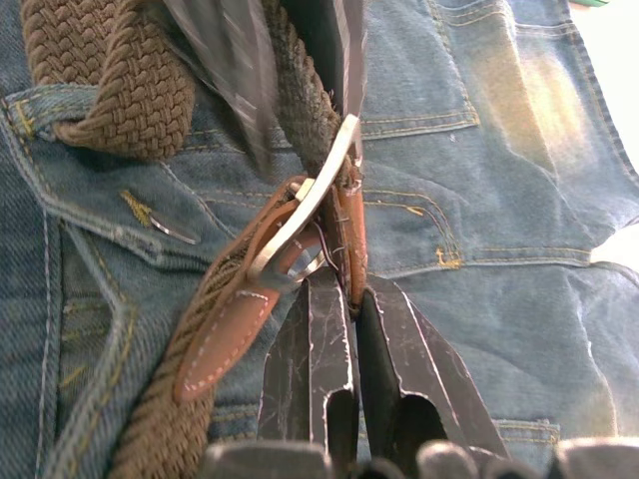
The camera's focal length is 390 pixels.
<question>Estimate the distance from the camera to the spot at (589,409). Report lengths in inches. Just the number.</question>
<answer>9.3</answer>
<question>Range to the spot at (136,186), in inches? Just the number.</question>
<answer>5.4</answer>
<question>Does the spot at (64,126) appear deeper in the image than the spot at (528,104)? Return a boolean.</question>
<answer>false</answer>
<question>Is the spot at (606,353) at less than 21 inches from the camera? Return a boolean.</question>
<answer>true</answer>
